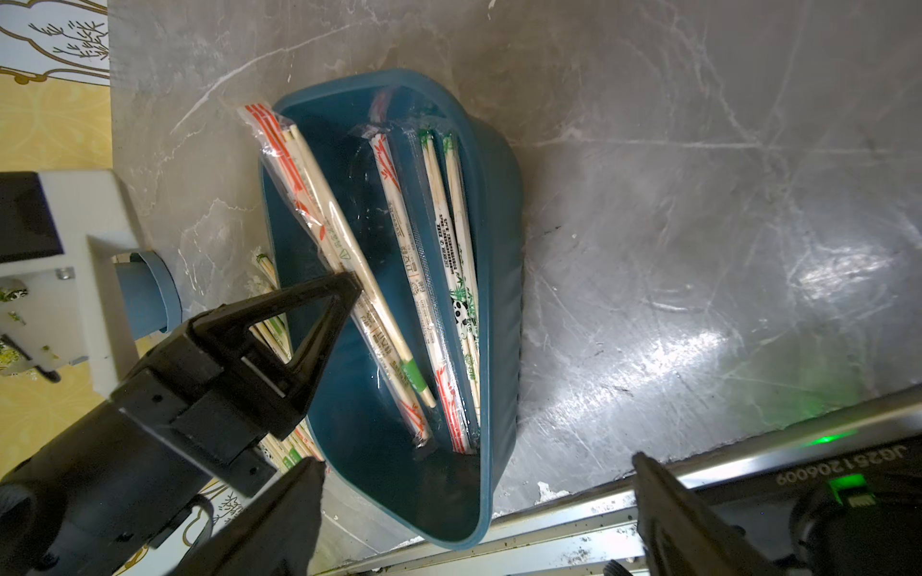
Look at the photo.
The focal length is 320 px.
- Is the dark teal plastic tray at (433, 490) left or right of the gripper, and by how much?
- 2.4 cm left.
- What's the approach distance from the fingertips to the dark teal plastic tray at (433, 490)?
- 8.4 cm.
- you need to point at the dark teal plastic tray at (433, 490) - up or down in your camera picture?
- Down.
